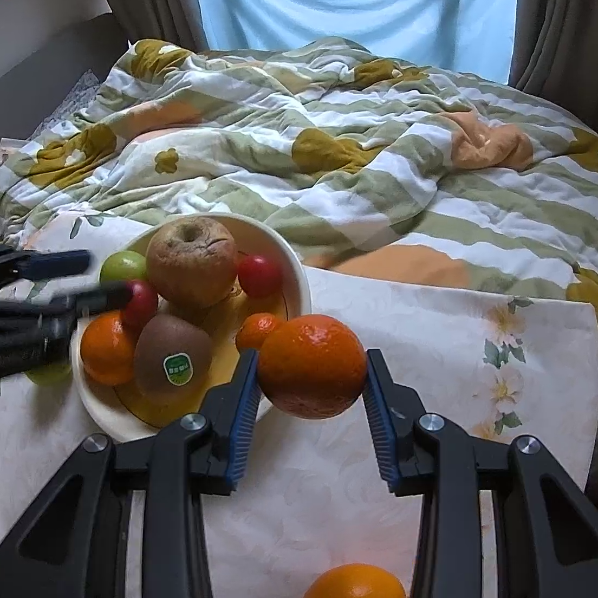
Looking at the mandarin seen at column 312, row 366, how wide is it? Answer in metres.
0.035

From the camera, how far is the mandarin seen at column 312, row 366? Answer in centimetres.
9.8

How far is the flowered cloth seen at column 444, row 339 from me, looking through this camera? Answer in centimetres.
23.0

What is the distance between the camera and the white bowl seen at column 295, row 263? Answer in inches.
9.4

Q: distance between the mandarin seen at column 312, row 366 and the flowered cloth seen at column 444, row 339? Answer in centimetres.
16.6

